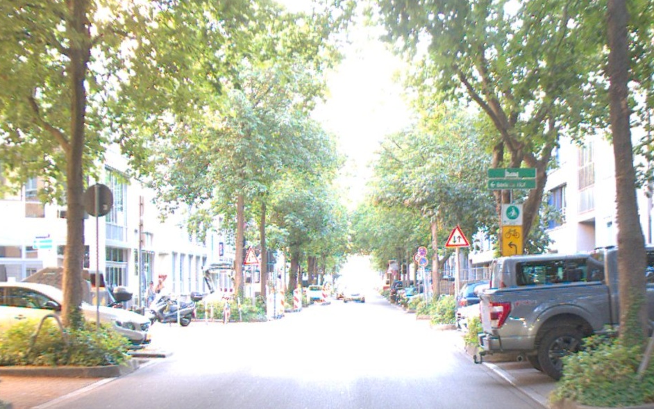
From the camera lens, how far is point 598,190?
42244 mm

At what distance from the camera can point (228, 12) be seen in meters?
14.1

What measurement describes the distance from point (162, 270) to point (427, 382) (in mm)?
49785

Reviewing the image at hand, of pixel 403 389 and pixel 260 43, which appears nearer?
pixel 403 389

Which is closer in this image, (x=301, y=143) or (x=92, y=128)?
(x=92, y=128)

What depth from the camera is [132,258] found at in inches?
2177

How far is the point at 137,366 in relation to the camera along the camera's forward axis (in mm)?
20947

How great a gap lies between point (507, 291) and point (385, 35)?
18.5 ft

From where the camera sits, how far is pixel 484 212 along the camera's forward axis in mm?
36655

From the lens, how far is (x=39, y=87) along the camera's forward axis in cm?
2193

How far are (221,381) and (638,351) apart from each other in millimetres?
7339

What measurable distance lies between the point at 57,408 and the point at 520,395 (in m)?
6.24

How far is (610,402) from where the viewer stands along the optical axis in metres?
12.3

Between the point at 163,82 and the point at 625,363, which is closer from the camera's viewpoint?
the point at 625,363

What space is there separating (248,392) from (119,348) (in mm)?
5130

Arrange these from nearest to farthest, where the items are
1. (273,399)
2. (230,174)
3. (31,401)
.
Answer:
1. (273,399)
2. (31,401)
3. (230,174)

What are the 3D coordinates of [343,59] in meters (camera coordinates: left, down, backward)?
(-0.34, -2.75, -22.65)

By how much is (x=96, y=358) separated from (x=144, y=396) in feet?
13.6

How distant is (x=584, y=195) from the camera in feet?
149

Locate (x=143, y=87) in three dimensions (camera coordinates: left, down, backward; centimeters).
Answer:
(375, -227, -2358)

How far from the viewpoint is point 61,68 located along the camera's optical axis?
21952 millimetres

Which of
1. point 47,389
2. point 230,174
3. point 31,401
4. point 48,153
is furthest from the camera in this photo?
point 230,174

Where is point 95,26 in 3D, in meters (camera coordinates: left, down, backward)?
(3.87, -2.83, -19.37)
